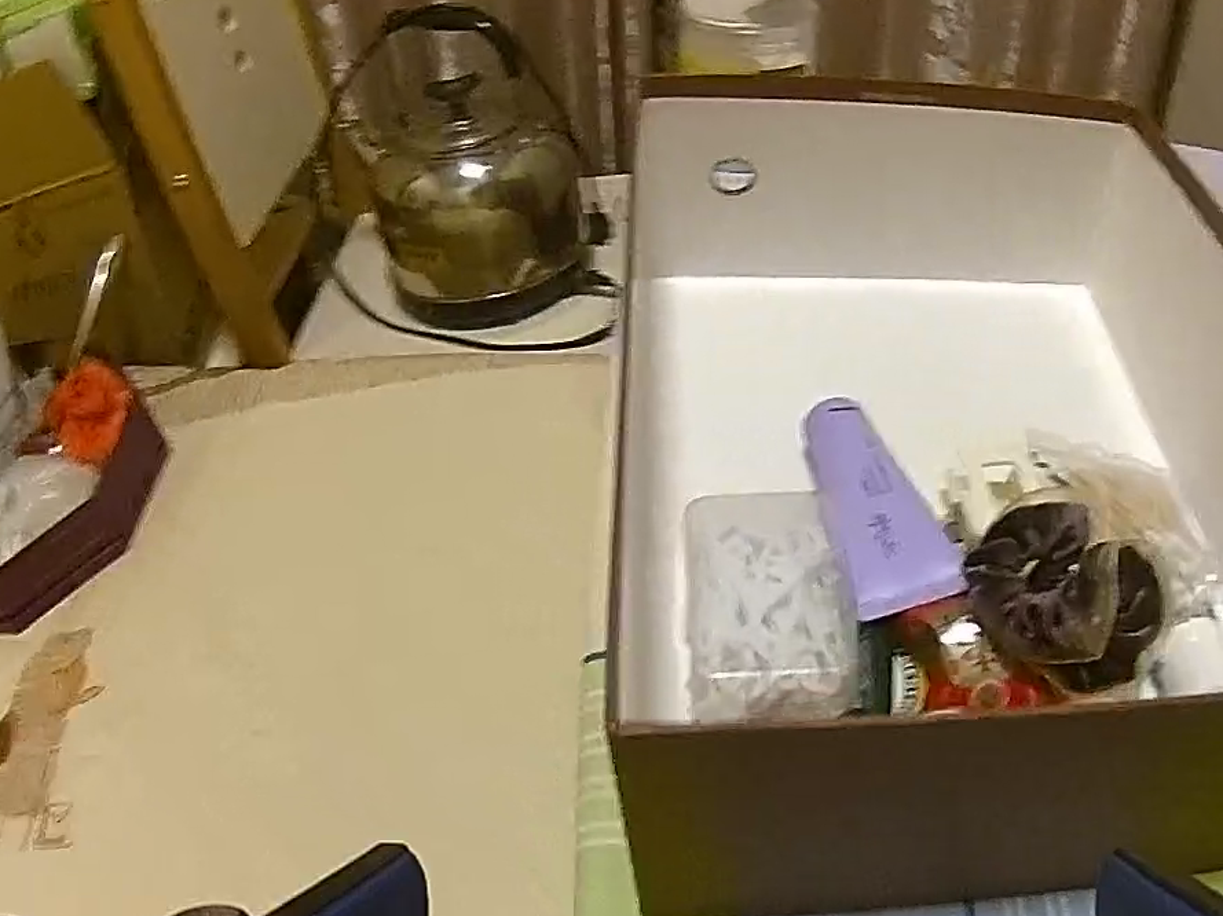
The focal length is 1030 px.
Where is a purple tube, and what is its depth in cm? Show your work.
Pixel: (893, 552)
Endpoints: (824, 520), (915, 488)
Apparent span = sqrt((915 - 824)^2 + (520 - 488)^2) = 96 px
Real span: about 3.7 cm
Depth = focal length * real span / apparent span = 1030 * 3.7 / 96 = 39.7 cm
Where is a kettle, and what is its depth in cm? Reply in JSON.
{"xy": [489, 234], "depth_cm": 96.0}
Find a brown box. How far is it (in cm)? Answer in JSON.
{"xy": [985, 266], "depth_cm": 51.1}
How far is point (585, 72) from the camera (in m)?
1.429
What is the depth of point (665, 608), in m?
0.378
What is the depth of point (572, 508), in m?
0.782
